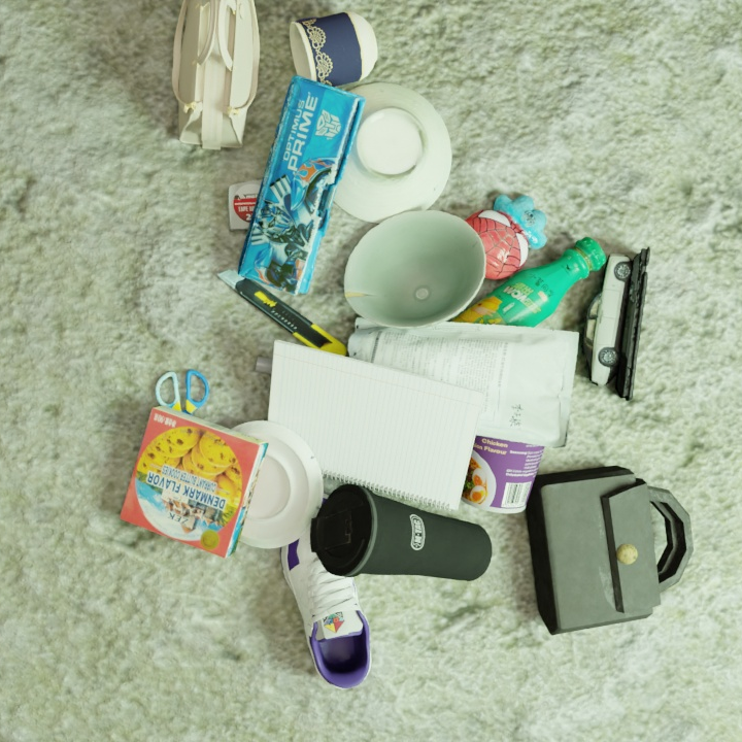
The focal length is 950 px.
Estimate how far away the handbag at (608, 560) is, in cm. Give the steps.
Edge pixels: (608, 466), (608, 625)
Physical span across the line of sight ~ 20.0 cm
Span in pixels = 625 - 466 = 159 px
Depth = focal length * physical span / span in pixels = 950 * 20.0 / 159 = 119.5 cm
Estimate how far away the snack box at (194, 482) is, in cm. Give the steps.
Edge pixels: (213, 424), (177, 541)
Physical span across the line of sight ~ 14.5 cm
Span in pixels = sqrt((213 - 177)**2 + (541 - 424)**2) = 122 px
Depth = focal length * physical span / span in pixels = 950 * 14.5 / 122 = 112.9 cm
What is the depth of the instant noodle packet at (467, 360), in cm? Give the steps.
Edge pixels: (346, 349), (574, 373)
Physical span across the line of sight ~ 27.2 cm
Span in pixels = sqrt((574 - 346)**2 + (373 - 349)**2) = 229 px
Depth = focal length * physical span / span in pixels = 950 * 27.2 / 229 = 112.8 cm
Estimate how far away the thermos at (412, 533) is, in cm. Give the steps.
Edge pixels: (313, 518), (482, 575)
Physical span across the line of sight ~ 21.3 cm
Span in pixels = sqrt((482 - 313)**2 + (575 - 518)**2) = 178 px
Depth = focal length * physical span / span in pixels = 950 * 21.3 / 178 = 113.7 cm
